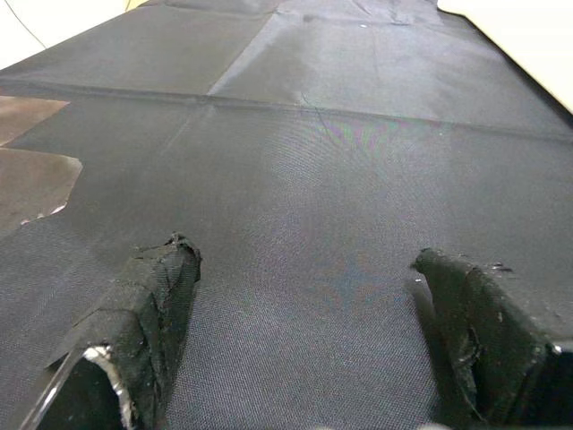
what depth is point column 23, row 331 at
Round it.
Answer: That's 10 cm.
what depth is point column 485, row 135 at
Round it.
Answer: That's 20 cm.
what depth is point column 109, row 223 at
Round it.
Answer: That's 13 cm.
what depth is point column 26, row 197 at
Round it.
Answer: That's 14 cm.
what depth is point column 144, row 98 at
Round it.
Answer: That's 22 cm.
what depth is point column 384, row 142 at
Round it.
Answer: That's 19 cm.
